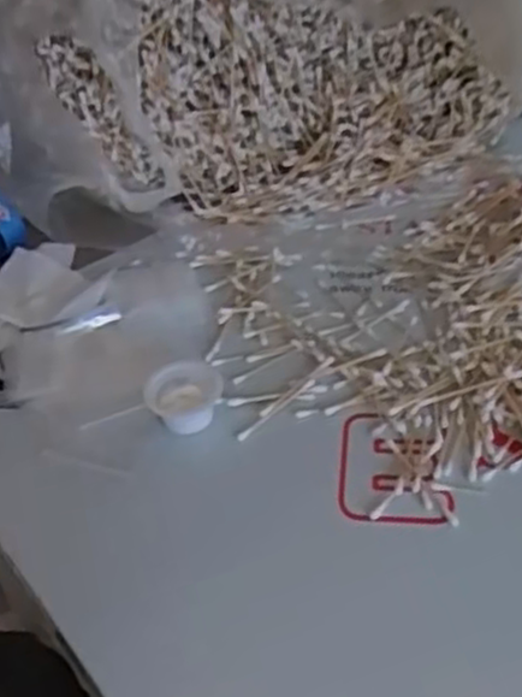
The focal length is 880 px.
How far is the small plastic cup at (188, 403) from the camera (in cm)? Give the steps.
Endpoints: (144, 398), (221, 398)
True span ≈ 5.4 cm
Span in pixels = 221 - 144 = 77 px
Depth = focal length * true span / span in pixels = 880 * 5.4 / 77 = 61.7 cm
